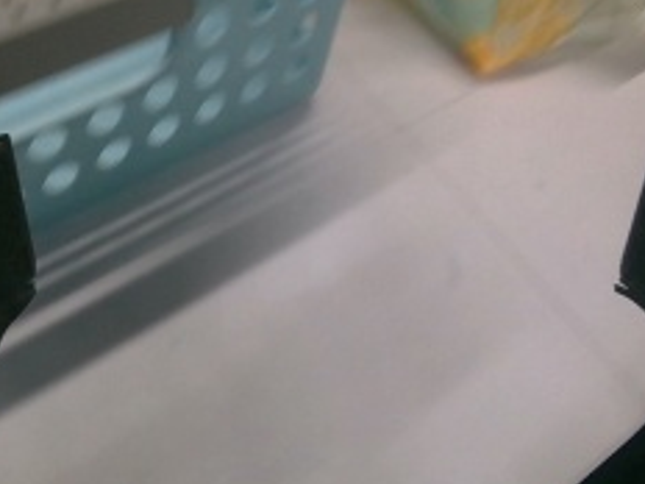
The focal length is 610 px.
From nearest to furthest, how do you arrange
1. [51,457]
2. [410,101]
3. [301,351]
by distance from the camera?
[51,457] < [301,351] < [410,101]

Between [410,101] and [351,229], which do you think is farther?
[410,101]

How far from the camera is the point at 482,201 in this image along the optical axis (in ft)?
0.633

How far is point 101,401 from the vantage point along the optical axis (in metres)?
0.148

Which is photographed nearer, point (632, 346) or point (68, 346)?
point (68, 346)

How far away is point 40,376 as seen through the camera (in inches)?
5.85

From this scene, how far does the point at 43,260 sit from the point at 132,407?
49mm

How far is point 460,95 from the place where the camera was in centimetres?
21.3

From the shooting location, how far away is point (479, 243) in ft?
0.608

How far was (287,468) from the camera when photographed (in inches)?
5.82

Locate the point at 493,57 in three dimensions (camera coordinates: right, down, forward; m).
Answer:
(0.059, -0.064, 0.210)

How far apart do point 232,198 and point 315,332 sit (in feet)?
0.157

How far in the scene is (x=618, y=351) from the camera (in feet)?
0.573

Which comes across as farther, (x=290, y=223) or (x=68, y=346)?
(x=290, y=223)

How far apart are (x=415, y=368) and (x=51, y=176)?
0.107 m

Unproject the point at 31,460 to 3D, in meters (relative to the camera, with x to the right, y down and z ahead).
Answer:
(-0.069, 0.051, 0.140)

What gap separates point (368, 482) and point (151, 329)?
0.219 ft

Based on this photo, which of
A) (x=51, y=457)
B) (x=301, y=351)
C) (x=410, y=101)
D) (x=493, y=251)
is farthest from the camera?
(x=410, y=101)

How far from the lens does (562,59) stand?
0.229 m

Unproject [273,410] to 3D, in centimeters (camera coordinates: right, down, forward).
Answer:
(-1.3, 4.2, 15.4)

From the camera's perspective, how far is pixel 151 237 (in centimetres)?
17.1

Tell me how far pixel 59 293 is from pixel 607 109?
0.192 meters

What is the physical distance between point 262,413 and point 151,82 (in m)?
0.086
